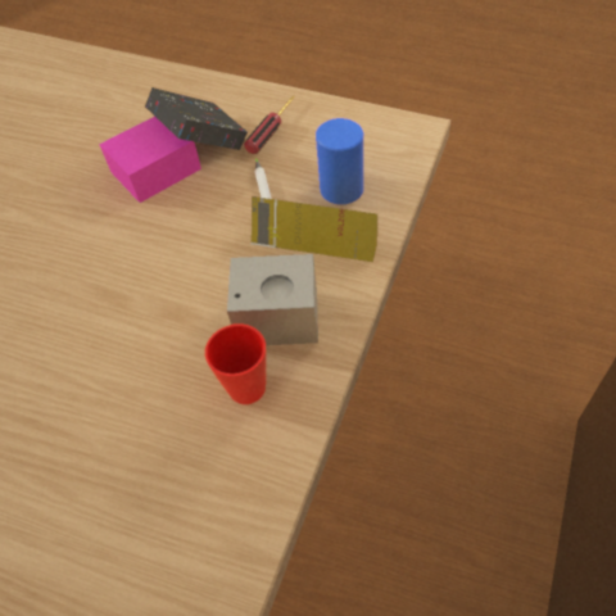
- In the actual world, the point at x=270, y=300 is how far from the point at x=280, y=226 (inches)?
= 5.2
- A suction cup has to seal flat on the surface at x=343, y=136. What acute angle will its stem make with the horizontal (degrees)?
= 90
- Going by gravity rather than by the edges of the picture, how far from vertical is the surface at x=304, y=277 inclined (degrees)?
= 90
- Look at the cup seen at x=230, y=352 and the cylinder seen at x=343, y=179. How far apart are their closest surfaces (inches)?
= 8.7
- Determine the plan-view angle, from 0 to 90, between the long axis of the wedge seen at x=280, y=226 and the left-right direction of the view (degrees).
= 14
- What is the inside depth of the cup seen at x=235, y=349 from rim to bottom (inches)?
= 2.5
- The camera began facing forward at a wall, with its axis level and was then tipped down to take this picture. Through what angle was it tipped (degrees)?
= 55
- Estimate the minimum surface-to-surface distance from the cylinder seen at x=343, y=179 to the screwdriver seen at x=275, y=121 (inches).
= 3.5
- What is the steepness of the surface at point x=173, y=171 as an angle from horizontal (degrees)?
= 90
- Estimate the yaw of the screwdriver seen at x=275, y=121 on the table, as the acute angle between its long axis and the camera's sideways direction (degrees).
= 62
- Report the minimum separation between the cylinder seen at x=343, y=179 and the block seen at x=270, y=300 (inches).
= 4.8
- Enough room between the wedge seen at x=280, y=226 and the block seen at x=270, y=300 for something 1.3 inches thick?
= yes
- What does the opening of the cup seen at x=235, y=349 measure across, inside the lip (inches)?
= 1.9
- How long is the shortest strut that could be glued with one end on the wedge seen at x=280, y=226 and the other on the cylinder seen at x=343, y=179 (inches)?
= 1.9
